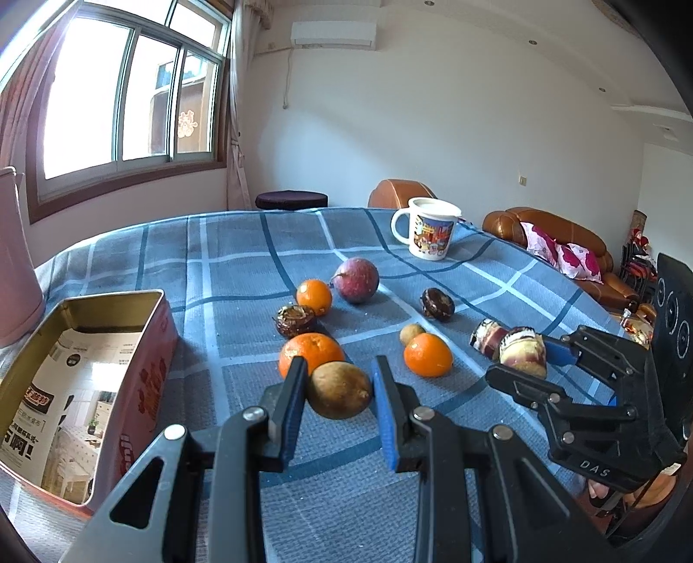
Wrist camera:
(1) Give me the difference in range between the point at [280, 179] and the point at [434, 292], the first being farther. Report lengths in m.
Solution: 2.080 m.
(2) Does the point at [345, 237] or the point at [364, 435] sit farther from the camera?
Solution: The point at [345, 237].
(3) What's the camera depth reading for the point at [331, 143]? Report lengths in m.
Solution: 2.174 m.
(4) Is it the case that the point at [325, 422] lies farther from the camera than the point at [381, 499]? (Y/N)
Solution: Y.
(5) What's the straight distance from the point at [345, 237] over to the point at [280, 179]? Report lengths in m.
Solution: 2.241 m.
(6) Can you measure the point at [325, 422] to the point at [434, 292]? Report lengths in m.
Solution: 0.189 m.
